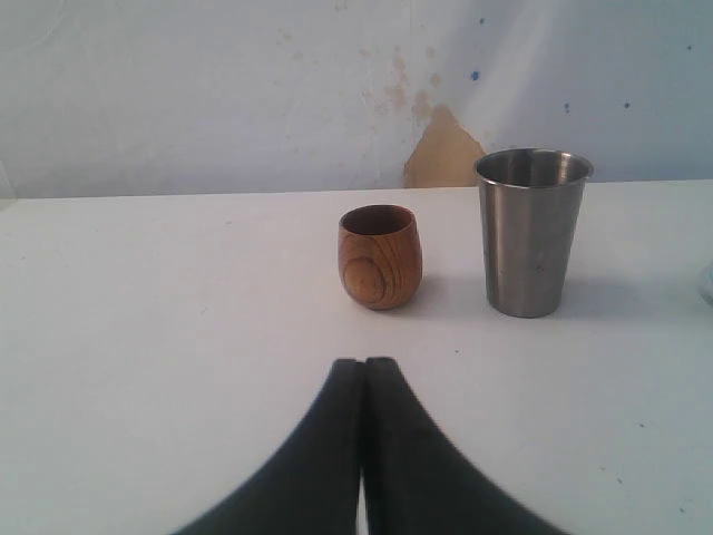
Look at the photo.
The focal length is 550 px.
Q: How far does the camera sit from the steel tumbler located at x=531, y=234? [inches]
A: About 15.7 inches.
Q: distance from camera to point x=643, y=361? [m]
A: That's 0.387 meters.
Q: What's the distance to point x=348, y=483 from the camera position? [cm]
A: Looks like 7.4 centimeters.
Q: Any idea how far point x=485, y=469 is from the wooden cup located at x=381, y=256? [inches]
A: Straight line: 6.8 inches.
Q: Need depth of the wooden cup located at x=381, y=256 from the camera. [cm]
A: The depth is 43.0 centimeters.
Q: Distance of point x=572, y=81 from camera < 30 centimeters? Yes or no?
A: no
